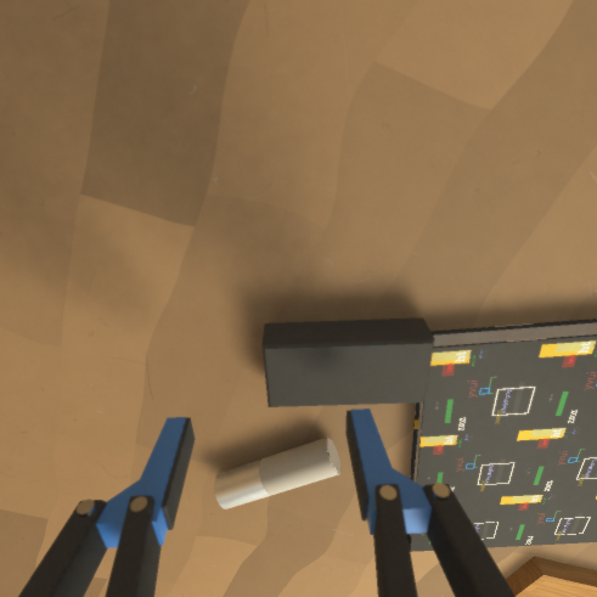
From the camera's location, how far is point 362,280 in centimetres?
16.1

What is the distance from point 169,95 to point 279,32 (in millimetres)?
39

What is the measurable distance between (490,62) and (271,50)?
0.224 feet

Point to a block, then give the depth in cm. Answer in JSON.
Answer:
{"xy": [347, 361], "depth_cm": 15.8}

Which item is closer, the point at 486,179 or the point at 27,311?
the point at 486,179

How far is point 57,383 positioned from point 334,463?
13.9 cm

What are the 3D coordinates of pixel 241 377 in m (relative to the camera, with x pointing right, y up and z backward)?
(-0.027, -0.037, -0.185)

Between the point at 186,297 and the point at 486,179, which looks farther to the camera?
the point at 186,297

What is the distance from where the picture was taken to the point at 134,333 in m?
0.17

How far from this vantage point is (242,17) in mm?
118

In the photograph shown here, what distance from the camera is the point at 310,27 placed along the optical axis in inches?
4.69

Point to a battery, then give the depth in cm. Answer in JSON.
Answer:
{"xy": [277, 473], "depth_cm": 19.6}

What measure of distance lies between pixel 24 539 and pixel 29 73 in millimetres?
272

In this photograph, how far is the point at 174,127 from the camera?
0.434 feet

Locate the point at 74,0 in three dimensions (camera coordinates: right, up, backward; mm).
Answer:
(-65, 87, -115)

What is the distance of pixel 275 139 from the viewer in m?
0.13

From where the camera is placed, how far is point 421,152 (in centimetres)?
13.7

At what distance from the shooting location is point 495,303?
16.7cm
